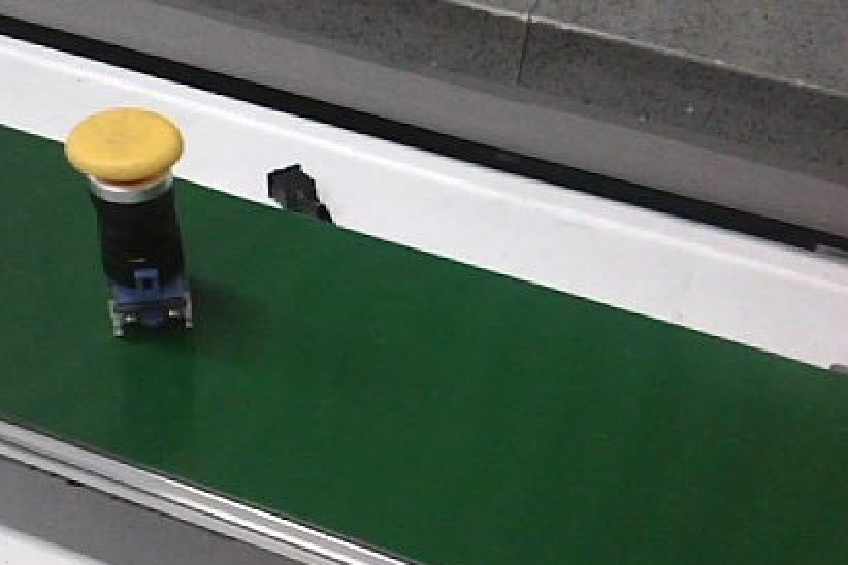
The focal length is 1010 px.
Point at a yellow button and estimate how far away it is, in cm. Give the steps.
Location: (120, 145)
Endpoints: (67, 145), (182, 145)
Apparent size = 182 - 67 = 115 px
Real size ≈ 3.3 cm
Depth = focal length × real size / apparent size = 1010 × 3.3 / 115 = 29.0 cm
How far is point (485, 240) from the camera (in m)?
0.544
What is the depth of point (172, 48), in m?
0.617
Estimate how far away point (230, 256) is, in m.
0.412
